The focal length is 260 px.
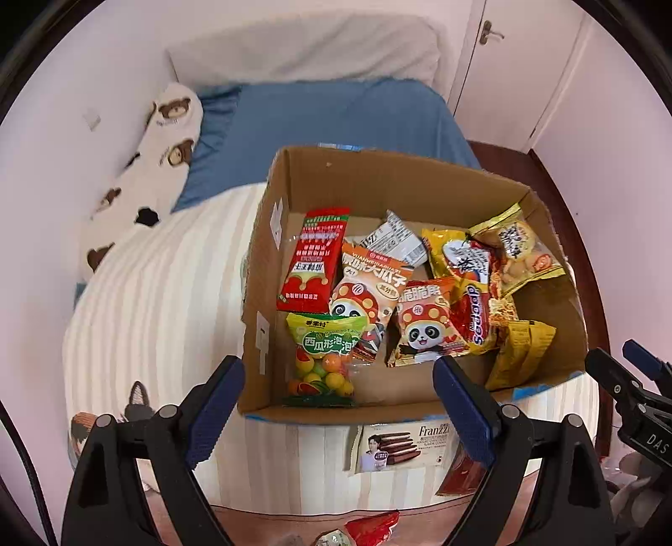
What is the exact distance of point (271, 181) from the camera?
22.1cm

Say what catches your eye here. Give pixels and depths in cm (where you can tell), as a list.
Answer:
- Franzzi biscuit box [399,447]: 22.0 cm
- dark red packet [460,475]
- green candy bag [326,357]: 22.4 cm
- cardboard box [290,185]: 28.7 cm
- blue sheet [336,118]: 95.6 cm
- yellow packet [521,353]: 22.1 cm

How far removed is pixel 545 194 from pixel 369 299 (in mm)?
2136

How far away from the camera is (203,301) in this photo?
10.91 inches

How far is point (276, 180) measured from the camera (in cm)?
24.0

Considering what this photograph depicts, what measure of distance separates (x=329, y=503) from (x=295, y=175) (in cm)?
38.0

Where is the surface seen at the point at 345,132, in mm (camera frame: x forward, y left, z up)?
(918, -28, 622)

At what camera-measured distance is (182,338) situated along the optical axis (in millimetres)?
257

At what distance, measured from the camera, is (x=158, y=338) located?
9.98 inches

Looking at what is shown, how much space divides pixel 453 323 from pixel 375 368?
0.310 feet

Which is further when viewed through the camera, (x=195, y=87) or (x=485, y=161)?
(x=485, y=161)

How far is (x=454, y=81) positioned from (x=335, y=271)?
5.791ft

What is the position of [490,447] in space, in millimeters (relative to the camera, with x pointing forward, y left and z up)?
(55, -45, -48)

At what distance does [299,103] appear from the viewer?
3.296 ft

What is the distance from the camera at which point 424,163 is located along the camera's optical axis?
10.02 inches

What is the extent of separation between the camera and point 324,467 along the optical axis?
226 mm

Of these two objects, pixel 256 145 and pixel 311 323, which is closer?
pixel 311 323

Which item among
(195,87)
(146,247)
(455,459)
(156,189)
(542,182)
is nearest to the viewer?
(455,459)
